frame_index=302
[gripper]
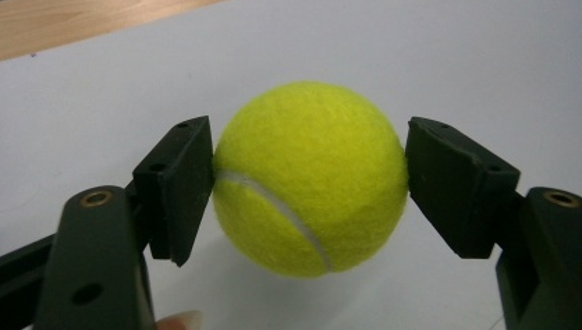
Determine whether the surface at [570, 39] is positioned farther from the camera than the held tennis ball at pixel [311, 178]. yes
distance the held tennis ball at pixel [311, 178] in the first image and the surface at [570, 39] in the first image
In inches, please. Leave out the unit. 14.7
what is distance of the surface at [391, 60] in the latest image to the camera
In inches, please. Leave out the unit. 9.8
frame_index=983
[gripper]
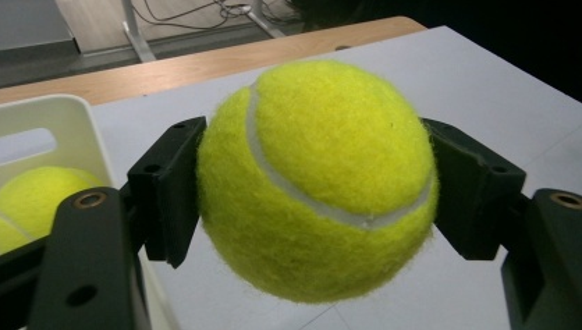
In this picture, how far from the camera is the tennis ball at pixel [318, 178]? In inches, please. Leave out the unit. 2.1
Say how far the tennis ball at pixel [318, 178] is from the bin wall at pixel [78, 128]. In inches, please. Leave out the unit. 8.6
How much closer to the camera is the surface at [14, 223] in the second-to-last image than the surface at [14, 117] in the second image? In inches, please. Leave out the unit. 1.4
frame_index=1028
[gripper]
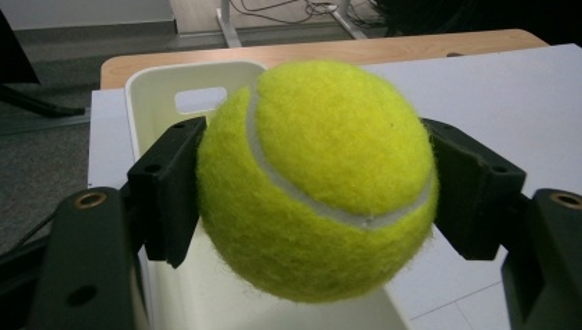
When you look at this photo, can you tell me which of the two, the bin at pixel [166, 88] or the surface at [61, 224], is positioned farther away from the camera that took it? bin at pixel [166, 88]
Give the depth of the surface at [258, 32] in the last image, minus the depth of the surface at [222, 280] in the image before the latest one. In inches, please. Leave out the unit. 61.2
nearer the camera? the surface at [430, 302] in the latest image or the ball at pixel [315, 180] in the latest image ball at pixel [315, 180] in the latest image
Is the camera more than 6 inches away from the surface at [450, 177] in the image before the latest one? no
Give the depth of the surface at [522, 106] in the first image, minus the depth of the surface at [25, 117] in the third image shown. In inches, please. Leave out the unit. -34.8
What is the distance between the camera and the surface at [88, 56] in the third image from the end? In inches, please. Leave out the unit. 8.5
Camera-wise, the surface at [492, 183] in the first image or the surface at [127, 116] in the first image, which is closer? surface at [492, 183] in the first image
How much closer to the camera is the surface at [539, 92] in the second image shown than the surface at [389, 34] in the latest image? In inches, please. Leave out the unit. 56.5
